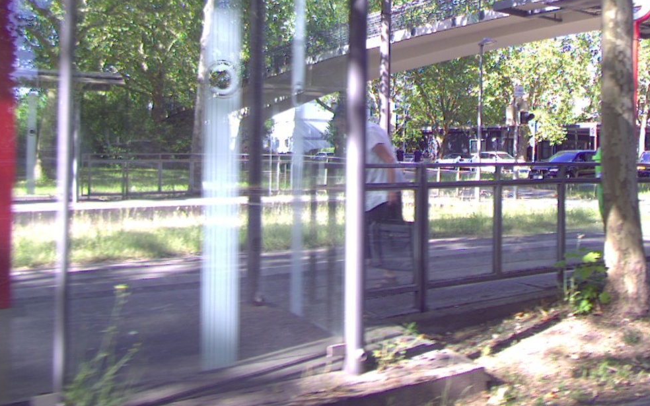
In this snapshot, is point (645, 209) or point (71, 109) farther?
point (645, 209)

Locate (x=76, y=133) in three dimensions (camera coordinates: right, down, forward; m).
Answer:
(-0.99, -0.27, 2.65)

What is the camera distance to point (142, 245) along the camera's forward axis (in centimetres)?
871

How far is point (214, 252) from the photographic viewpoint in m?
8.64

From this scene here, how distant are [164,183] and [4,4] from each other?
1233cm

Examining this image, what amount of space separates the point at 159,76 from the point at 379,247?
3451cm

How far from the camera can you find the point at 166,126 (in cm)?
3810

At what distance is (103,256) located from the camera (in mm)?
8288

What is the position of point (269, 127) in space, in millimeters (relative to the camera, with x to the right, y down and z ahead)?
(-4222, -5630, 49873)

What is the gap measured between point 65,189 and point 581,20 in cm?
1909

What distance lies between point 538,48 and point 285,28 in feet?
162

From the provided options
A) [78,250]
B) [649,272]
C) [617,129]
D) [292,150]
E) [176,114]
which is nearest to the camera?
[292,150]

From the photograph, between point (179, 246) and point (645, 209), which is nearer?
point (179, 246)

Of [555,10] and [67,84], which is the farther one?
[555,10]

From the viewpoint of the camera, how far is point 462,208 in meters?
13.9

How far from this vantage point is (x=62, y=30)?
2621 millimetres

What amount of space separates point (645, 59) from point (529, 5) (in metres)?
37.0

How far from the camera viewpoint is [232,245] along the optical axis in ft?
30.0

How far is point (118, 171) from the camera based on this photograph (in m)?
14.2

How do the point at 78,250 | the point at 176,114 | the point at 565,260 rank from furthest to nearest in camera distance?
the point at 176,114
the point at 78,250
the point at 565,260

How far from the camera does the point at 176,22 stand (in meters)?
24.6

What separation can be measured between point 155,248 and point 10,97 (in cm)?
614

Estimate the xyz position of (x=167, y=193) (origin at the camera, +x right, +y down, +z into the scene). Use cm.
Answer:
(-343, -22, 1458)
